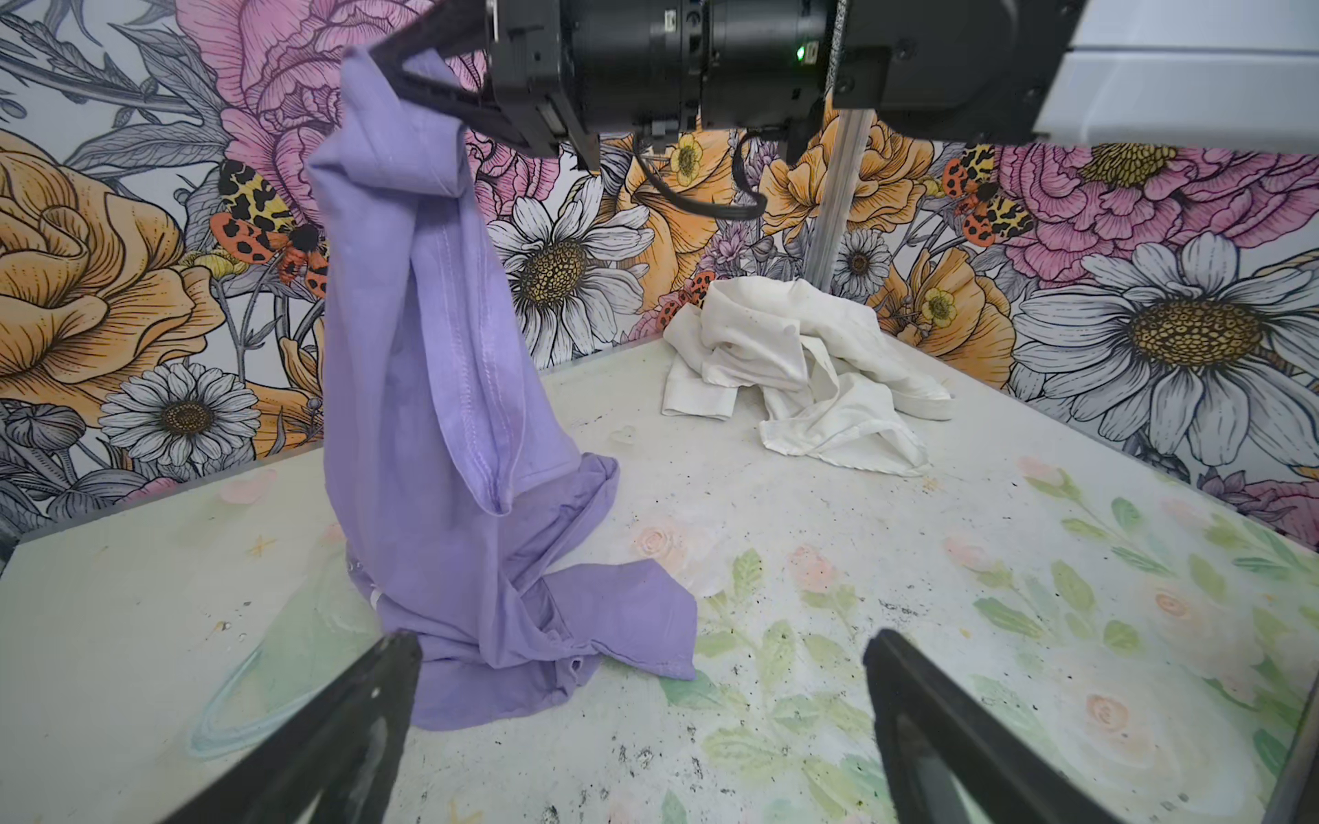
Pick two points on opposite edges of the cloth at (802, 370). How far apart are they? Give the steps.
True size ≈ 39.9 cm
Edge pixels: (668, 324), (945, 419)
Size in pixels = √((945 − 668)² + (419 − 324)²) = 293 px
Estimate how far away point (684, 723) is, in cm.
34.2
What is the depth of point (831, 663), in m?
0.376
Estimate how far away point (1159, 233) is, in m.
0.552
